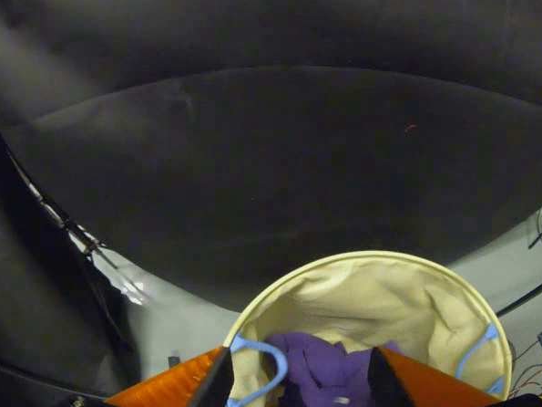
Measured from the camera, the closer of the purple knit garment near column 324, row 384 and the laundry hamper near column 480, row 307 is the laundry hamper.
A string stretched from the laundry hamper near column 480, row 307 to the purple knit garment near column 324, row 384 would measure 35.8 cm.
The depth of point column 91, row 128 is 34.8 cm.
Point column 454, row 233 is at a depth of 57.0 cm.
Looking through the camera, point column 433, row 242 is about 59.3 cm away.
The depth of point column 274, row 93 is 35.0 cm.
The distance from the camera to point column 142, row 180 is 43.1 cm.
